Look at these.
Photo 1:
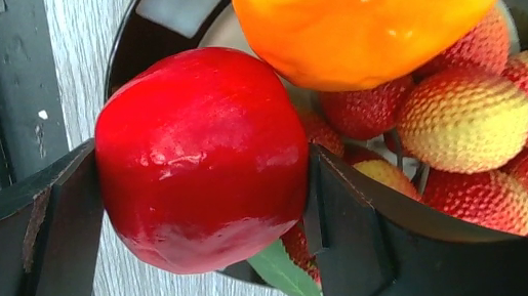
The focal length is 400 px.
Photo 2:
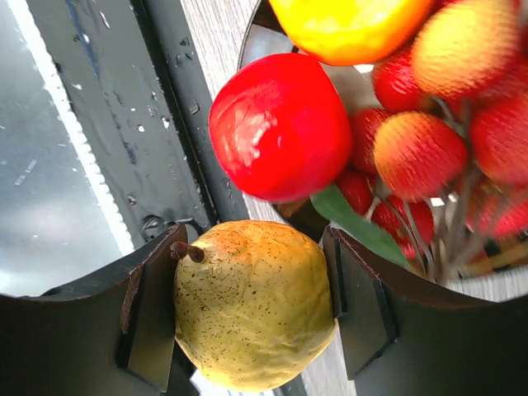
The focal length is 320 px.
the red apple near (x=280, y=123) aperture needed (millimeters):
67
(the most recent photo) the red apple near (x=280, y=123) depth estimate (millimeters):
148
